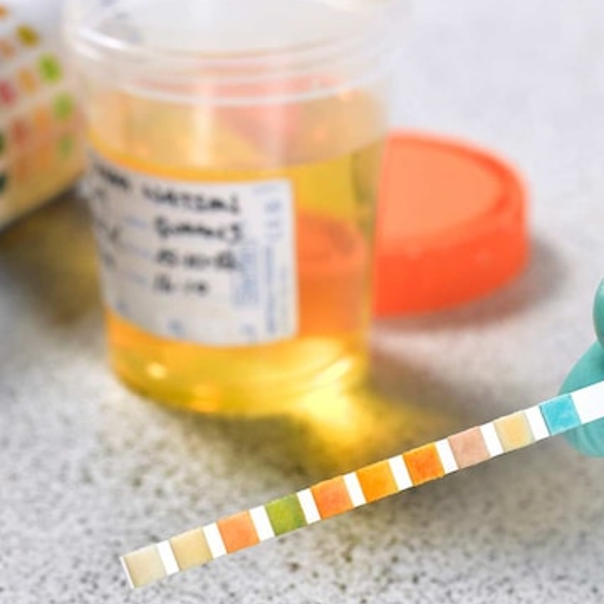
Width across the yellow urine in jar near 321,239, please.
0.053 m.
Checking: how far is the orange jar lid from my camera right now?
0.436 m.
The urine test strip near 381,480 is how far from the camera?
0.316 m.
Measure the straight-line distance from the yellow urine in jar near 321,239 to the urine test strip near 381,480.
0.085 m.
